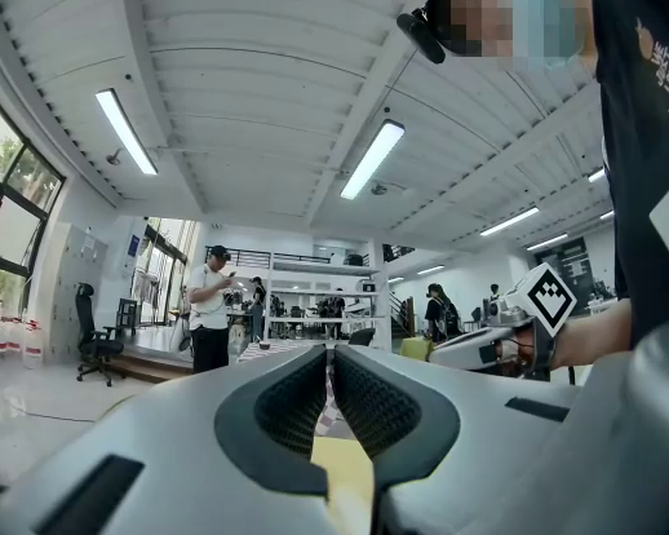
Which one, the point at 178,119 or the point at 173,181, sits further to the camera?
the point at 173,181

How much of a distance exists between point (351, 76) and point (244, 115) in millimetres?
1172

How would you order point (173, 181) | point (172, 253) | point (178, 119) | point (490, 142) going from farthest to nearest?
point (172, 253), point (173, 181), point (490, 142), point (178, 119)

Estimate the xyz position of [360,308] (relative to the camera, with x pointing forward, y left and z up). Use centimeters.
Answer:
(379.2, -52.0, -80.3)

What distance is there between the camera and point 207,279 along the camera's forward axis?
1796 millimetres

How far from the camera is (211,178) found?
2.549m

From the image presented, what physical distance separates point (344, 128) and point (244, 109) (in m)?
1.089

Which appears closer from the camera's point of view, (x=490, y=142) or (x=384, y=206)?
(x=490, y=142)

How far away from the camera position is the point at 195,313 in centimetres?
170.7

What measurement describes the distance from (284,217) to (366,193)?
172.7cm

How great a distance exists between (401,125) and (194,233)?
726.0cm

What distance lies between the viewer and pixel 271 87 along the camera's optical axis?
1.329m

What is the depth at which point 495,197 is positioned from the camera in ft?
9.761

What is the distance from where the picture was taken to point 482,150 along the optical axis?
6.573ft

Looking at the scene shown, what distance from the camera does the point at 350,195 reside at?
2640 mm

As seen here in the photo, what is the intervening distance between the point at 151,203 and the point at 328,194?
357.2cm

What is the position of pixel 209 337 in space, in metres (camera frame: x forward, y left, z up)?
(1.743, 1.261, -0.740)

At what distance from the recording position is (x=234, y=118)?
1606mm

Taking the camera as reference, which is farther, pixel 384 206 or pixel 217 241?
pixel 217 241

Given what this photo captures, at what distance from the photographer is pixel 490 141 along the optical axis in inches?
72.29

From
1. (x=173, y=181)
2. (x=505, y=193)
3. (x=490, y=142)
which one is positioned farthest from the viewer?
(x=505, y=193)

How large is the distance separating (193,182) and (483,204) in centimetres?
533.5

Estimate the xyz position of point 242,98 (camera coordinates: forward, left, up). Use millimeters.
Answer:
(1401, 910, 1647)
